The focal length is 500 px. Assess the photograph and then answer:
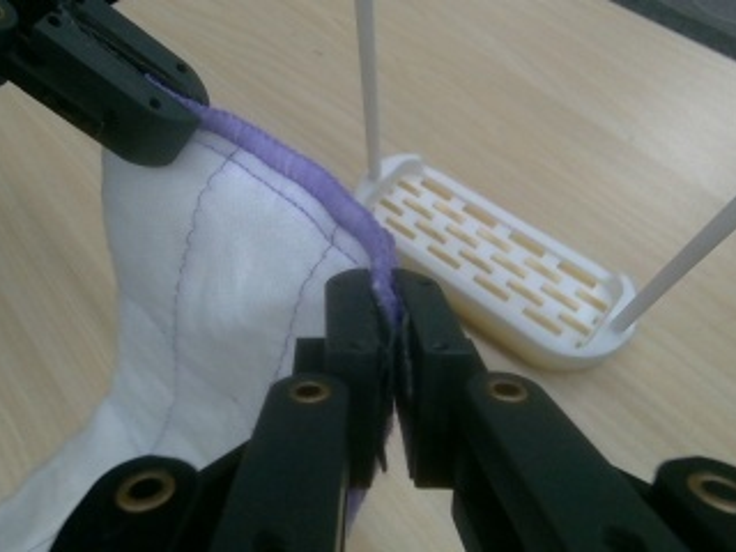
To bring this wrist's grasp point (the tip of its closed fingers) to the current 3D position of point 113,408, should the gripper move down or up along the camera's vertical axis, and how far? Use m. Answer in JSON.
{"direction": "down", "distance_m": 0.058}

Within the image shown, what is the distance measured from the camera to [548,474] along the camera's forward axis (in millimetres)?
54

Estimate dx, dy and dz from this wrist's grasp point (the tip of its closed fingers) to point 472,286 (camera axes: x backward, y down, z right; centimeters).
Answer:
(-15.4, -0.3, 5.4)

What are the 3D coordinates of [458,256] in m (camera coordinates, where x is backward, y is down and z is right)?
(-0.289, -0.011, 0.051)

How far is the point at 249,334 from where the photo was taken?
11.9 centimetres

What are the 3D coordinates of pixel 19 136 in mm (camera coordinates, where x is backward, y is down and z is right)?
(-348, -103, -257)

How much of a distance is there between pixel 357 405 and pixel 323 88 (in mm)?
338

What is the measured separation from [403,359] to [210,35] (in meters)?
0.403

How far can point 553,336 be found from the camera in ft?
0.866

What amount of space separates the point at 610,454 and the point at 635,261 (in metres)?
0.113

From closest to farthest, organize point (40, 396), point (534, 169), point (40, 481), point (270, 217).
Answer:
point (270, 217) < point (40, 481) < point (40, 396) < point (534, 169)

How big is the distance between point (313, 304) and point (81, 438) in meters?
0.213

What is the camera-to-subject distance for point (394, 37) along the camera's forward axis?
39.5cm

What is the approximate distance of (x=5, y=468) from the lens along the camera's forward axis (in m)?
0.244

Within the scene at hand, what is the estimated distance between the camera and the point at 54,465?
0.795ft

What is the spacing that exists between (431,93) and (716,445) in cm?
27.2

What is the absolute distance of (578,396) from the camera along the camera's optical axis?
26.2cm

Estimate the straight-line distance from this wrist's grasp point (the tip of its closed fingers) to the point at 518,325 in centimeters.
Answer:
16.1

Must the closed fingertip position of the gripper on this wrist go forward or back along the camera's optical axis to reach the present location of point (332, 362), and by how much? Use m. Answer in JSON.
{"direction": "back", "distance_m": 0.041}

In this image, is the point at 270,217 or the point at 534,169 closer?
the point at 270,217

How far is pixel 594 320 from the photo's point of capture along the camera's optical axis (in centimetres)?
27.0

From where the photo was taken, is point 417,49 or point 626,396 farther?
point 417,49

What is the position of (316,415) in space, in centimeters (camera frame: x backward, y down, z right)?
(-6.0, 1.7, -0.6)

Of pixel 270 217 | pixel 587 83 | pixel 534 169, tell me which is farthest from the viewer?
pixel 587 83

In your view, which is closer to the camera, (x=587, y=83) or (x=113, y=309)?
(x=113, y=309)

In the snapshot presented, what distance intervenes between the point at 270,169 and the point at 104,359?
0.216 meters

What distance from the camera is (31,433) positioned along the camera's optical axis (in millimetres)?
252
